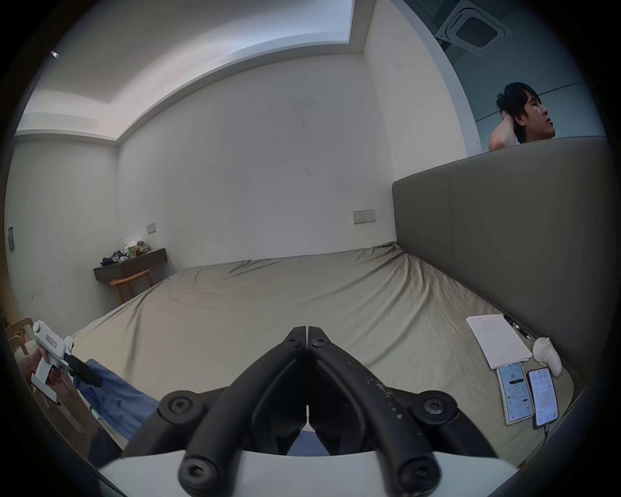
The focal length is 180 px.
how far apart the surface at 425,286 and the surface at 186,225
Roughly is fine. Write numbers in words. Seventy-six inches.
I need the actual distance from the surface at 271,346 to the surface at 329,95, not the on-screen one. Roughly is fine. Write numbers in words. Sixty-eight inches.
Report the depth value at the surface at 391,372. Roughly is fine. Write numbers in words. Thirteen inches.
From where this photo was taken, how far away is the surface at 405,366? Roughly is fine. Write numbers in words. Thirteen inches.
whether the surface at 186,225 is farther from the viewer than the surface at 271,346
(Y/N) Y.
